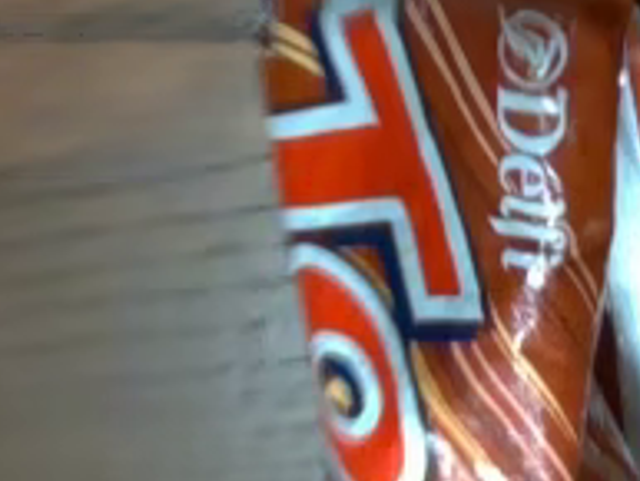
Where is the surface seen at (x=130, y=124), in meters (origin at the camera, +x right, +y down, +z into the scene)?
(-0.022, -0.014, 0.140)

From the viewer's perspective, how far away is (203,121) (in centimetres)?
13.7

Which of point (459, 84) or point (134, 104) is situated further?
point (134, 104)

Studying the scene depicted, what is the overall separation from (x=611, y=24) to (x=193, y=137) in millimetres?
55

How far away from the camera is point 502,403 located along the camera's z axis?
0.373 feet

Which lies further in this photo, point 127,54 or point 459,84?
point 127,54

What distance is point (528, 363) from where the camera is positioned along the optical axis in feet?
0.368

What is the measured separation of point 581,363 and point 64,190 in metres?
0.071

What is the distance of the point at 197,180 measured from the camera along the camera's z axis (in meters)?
0.141

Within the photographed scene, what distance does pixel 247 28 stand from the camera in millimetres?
130

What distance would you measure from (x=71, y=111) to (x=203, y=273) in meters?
0.026

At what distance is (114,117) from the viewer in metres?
0.140

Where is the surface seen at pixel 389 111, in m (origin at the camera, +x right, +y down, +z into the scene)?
(0.007, -0.013, 0.108)

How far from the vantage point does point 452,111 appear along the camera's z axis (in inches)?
4.18

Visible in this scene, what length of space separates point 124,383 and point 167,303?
0.016 meters

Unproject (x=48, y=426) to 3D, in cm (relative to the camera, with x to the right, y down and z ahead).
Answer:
(-3.9, 2.8, 16.7)

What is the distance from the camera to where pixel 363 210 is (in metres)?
0.112

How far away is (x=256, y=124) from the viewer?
135 mm

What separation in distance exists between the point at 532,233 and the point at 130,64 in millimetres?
55
